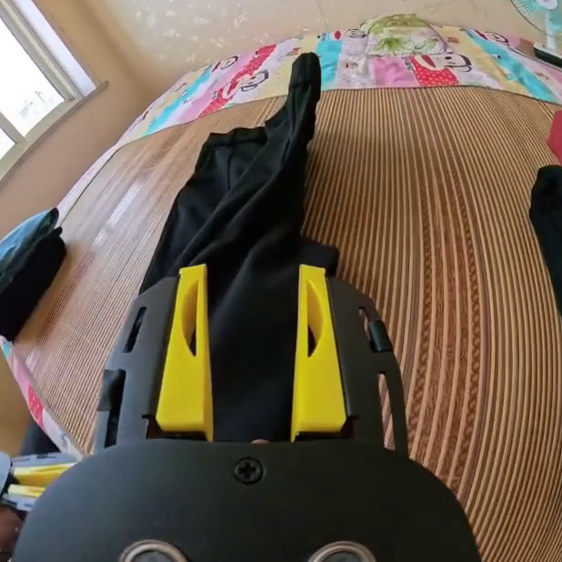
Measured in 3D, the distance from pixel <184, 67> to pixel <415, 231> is one hundred fifty-nine centimetres.
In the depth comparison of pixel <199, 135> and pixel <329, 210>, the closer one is pixel <329, 210>.
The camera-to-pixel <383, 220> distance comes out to twenty-nine centimetres.
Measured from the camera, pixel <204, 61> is one hundred five centimetres away.
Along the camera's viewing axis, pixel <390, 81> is forty-six centimetres out.
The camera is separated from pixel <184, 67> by one hundred nine centimetres.
